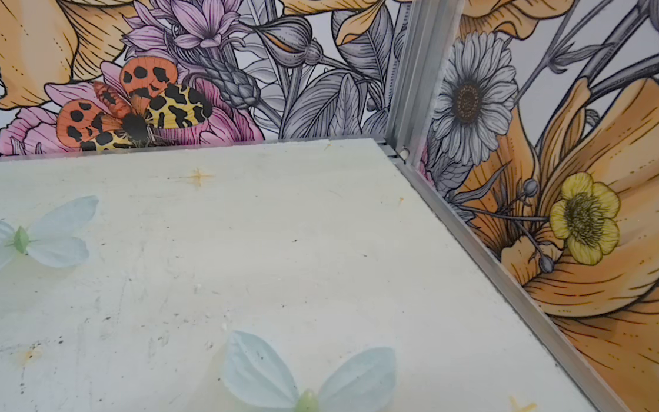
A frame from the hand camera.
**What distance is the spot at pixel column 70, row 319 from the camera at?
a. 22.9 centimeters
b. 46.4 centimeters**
a. 22.9 centimeters

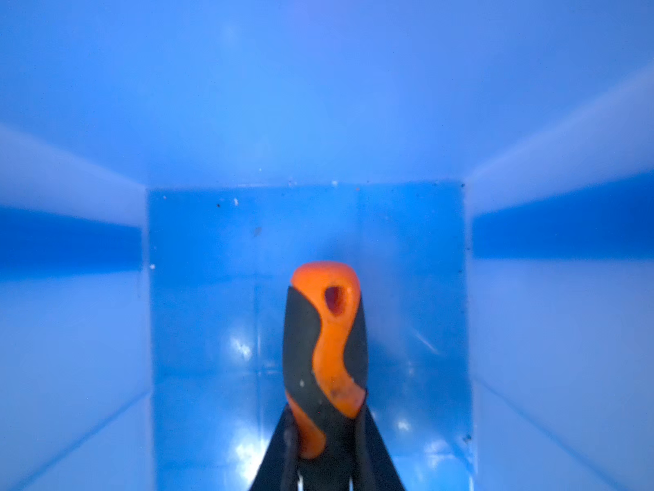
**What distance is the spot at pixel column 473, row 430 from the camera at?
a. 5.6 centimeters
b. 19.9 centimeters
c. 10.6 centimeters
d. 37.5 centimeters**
c. 10.6 centimeters

